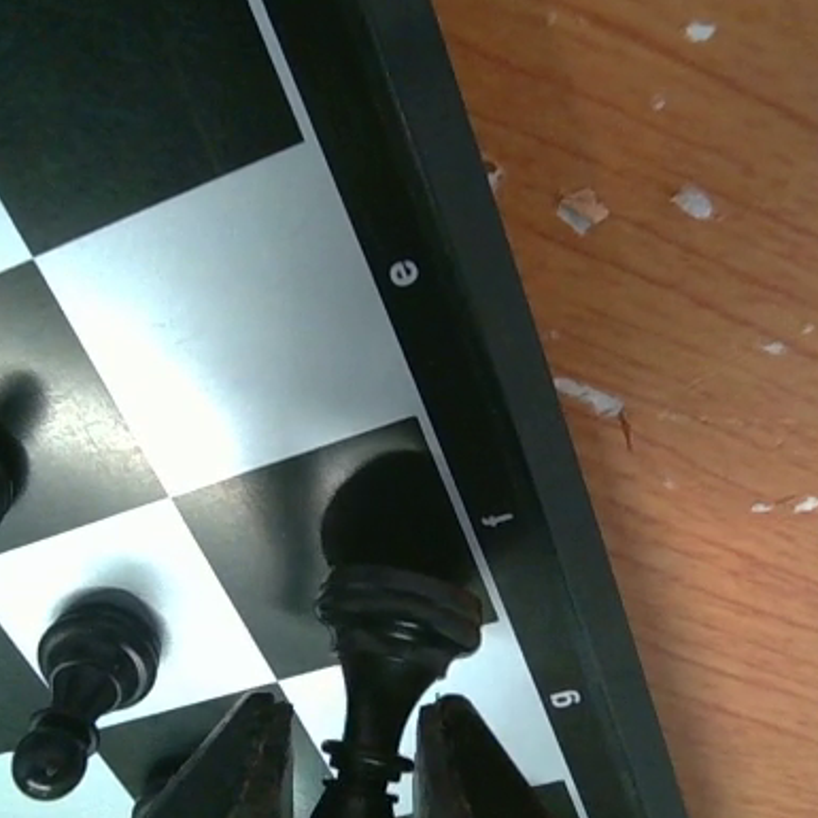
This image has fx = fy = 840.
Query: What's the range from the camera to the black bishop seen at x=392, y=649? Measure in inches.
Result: It's 3.6 inches away.
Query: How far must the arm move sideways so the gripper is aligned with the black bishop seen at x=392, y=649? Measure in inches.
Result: My estimate is 0.1 inches to the right.
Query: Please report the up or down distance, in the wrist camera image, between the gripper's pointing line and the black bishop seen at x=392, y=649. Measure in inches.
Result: Move 0.4 inches up.
